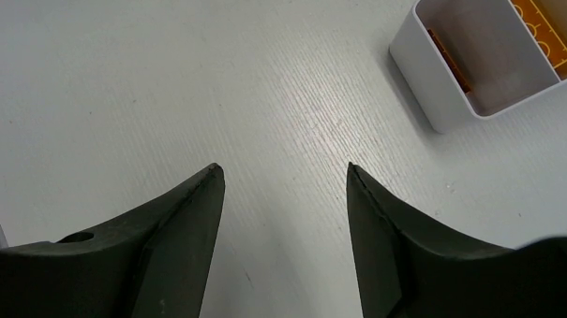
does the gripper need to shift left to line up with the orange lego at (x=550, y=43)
No
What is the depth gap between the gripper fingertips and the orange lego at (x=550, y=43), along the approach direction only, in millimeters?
130 mm
